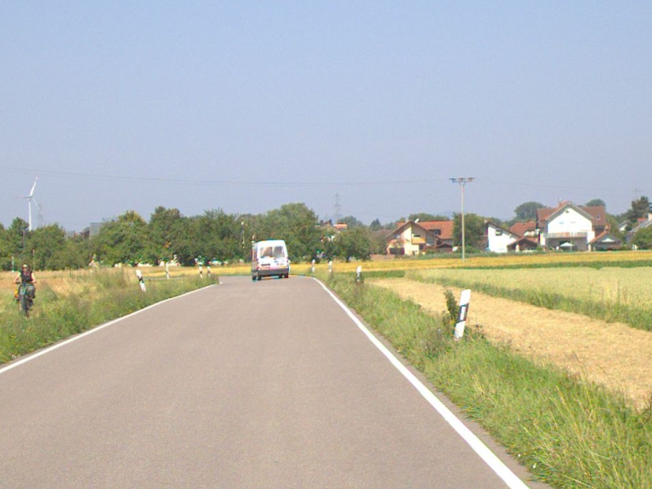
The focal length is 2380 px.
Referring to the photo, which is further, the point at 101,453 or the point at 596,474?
the point at 101,453

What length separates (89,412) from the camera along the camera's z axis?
2317cm

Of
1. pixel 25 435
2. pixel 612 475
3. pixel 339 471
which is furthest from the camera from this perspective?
pixel 25 435

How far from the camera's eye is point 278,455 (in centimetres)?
1794

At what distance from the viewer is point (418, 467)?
16.9m

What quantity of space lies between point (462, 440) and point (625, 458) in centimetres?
558

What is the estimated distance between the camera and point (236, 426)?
20562mm

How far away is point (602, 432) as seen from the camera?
1578 cm

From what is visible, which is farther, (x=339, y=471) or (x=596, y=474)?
(x=339, y=471)

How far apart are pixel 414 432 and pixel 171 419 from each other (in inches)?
103

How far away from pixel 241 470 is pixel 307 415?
5.67m

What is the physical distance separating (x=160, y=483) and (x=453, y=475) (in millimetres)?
2072

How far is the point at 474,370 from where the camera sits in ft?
85.9

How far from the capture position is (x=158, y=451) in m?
18.1

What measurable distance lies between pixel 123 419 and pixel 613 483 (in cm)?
882

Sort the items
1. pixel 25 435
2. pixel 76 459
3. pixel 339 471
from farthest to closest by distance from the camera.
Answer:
pixel 25 435, pixel 76 459, pixel 339 471

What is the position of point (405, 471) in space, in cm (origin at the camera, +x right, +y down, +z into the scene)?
(55, 157, 1654)

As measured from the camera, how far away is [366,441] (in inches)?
745

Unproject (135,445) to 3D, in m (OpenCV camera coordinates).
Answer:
(-1.51, 1.58, 18.83)

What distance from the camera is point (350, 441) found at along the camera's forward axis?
1894 cm

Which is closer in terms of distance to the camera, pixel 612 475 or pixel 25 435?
pixel 612 475

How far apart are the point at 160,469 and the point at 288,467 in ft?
3.09

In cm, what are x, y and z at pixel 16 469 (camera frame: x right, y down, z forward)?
(-224, 162, 1720)
